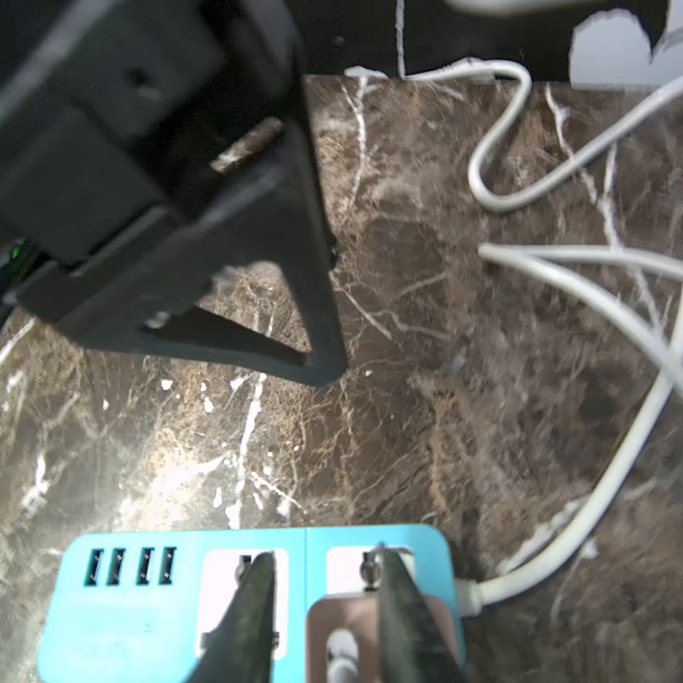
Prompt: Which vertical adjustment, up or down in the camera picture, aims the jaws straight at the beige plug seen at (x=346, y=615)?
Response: down

